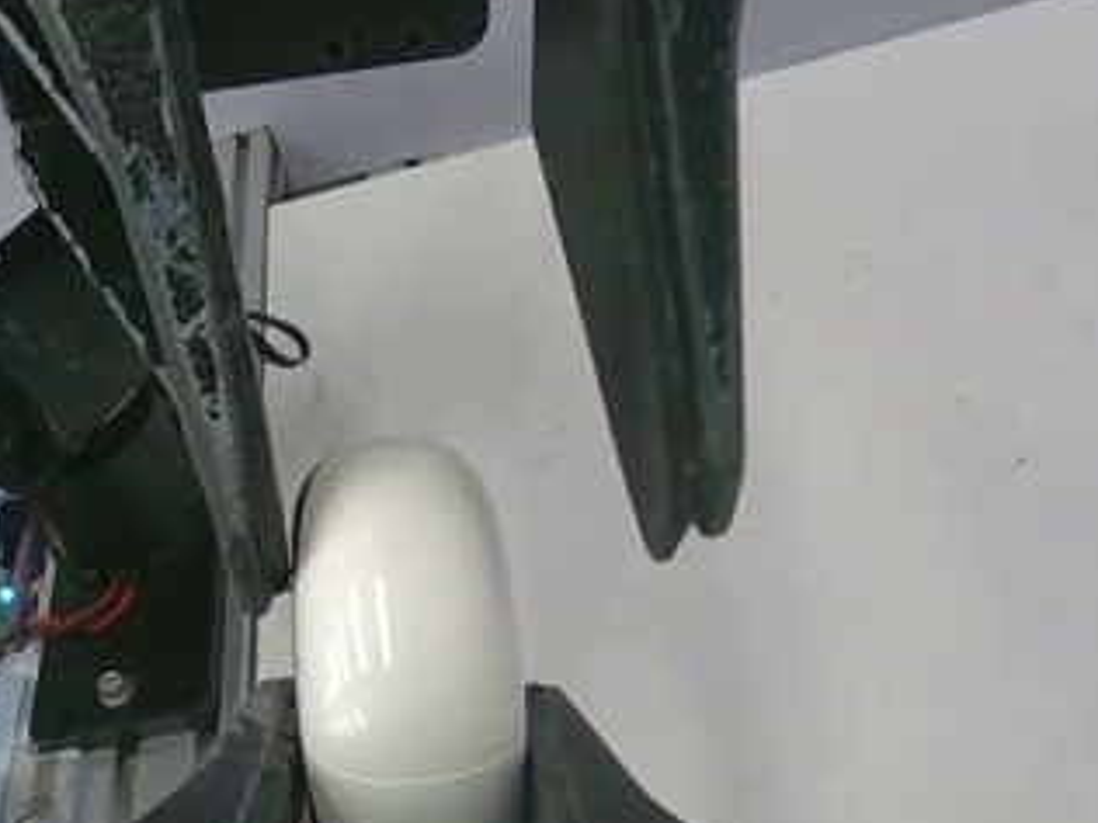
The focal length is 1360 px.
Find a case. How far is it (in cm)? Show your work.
Location: (415, 703)
Edge pixels: (295, 701), (523, 678)
Size in the image = √((523 - 295)² + (701 - 678)²) = 229 px
Physical size ≈ 2.0 cm
Distance from the camera = focal length × physical size / size in the image = 1360 × 2.0 / 229 = 11.9 cm
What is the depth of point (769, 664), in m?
0.43
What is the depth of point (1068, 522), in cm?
43.4
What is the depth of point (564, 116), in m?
0.14
